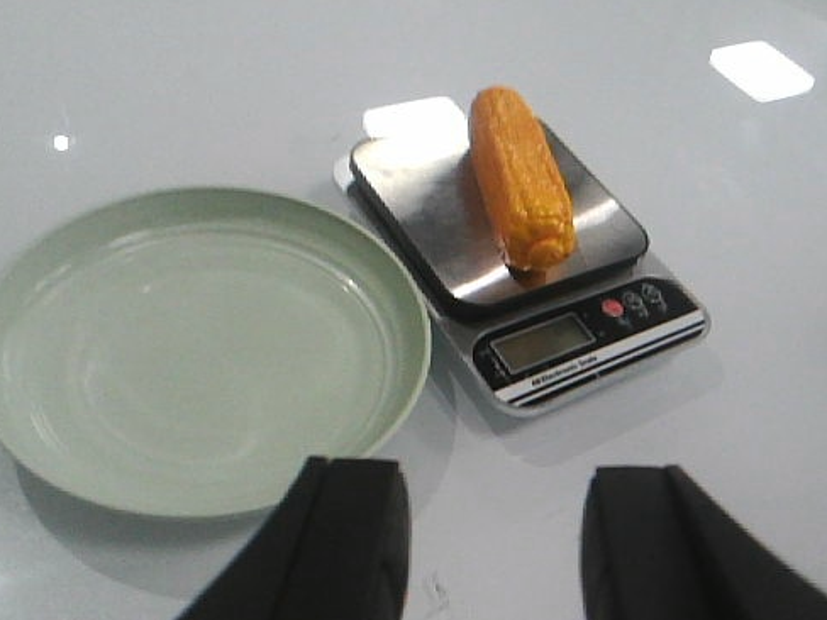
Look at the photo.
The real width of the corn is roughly 4 centimetres.
